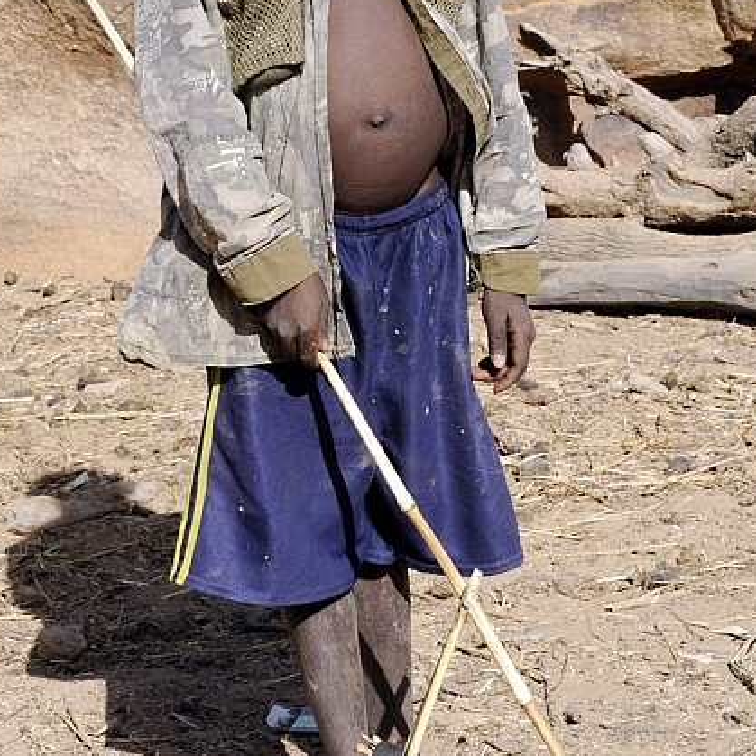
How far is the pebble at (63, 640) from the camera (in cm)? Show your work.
Opposite edges: (34, 644), (86, 644)
Actual span ≈ 10.4 cm
Span in pixels = 86 - 34 = 52 px
Focal length ≈ 1700 px
Depth = focal length × actual span / span in pixels = 1700 × 10.4 / 52 = 340.0 cm
